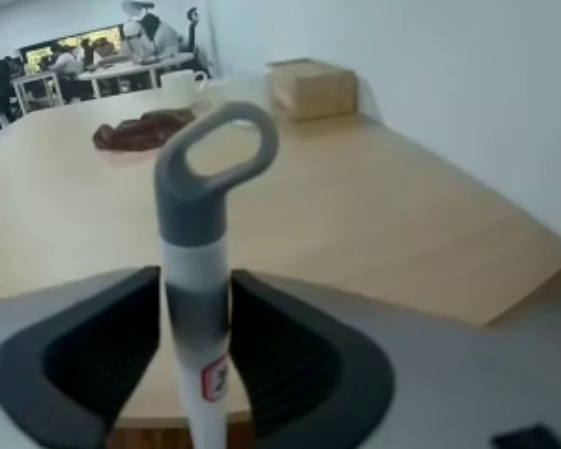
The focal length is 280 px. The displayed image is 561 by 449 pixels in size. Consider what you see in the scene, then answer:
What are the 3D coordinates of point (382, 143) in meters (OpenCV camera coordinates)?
(0.156, -0.113, 0.418)

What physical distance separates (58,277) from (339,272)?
24.9cm

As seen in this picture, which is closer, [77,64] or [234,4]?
[234,4]

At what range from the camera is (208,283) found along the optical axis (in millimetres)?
94

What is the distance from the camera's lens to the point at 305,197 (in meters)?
0.33

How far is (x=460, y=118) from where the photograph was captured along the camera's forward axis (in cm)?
32.0

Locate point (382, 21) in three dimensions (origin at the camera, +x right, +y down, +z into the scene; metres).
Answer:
(0.178, -0.295, 0.368)

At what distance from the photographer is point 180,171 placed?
7.3 cm

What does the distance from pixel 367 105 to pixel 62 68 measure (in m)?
4.50

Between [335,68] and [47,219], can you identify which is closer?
[47,219]

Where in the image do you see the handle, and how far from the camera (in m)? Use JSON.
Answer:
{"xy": [199, 277], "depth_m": 0.091}

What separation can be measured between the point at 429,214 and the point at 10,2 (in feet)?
18.02

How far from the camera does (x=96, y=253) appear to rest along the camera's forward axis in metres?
0.25

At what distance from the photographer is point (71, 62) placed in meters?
2.87

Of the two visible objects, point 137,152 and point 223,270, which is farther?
point 137,152

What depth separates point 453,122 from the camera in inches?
13.12

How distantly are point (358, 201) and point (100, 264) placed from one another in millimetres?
270

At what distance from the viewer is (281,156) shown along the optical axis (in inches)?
15.87
